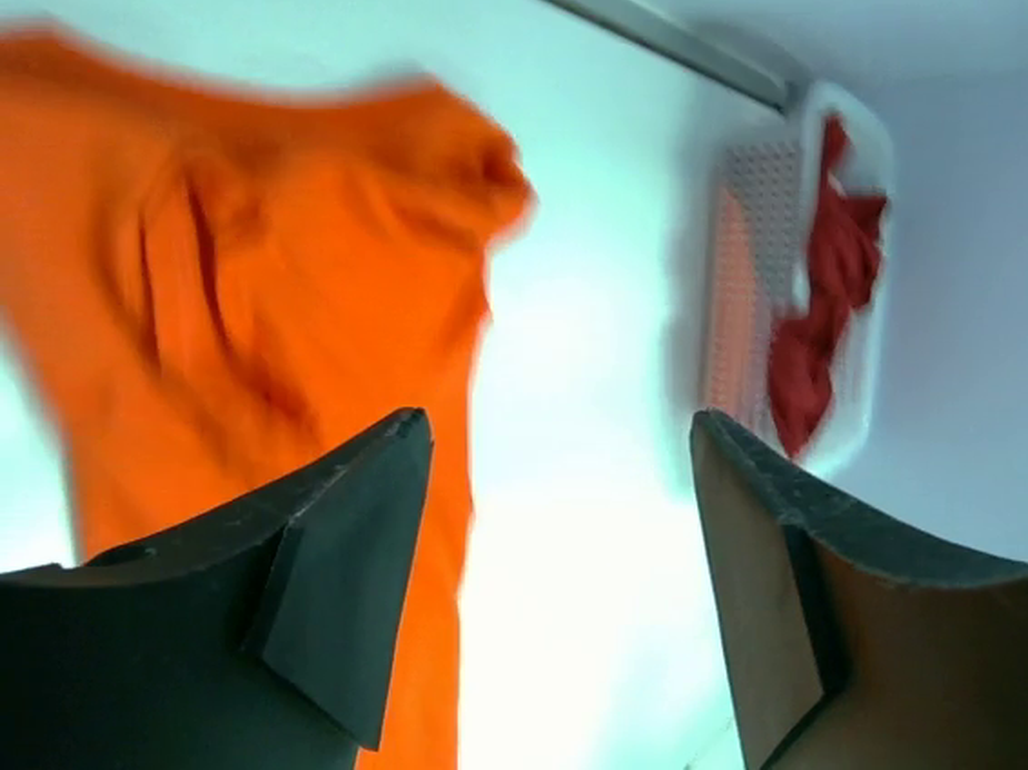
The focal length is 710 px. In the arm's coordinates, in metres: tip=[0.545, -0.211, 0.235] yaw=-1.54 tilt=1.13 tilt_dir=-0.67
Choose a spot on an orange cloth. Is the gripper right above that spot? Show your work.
Orange cloth: at (240, 278)
Spot straight below the gripper: (143, 349)
Gap right in the picture ≈ 0.039 m
Gap up in the picture ≈ 0.026 m
Picture right, in the arm's axes = (cos(yaw), sin(yaw)) = (cos(-1.54), sin(-1.54)) = (0.031, -1.000)
Picture up, in the arm's axes = (-sin(yaw), cos(yaw)) = (1.000, 0.031)
Move = gap right × picture right + gap up × picture up = 0.039 × (0.031, -1.000) + 0.026 × (1.000, 0.031) = (0.027, -0.038) m
Goal = tip + move = (0.545, -0.211) + (0.027, -0.038) = (0.572, -0.249) m
Distance to move = √(0.027² + (-0.038)²) = 0.047 m
Lined up (within 0.02 m)? 0.047 ≥ 0.02, so no
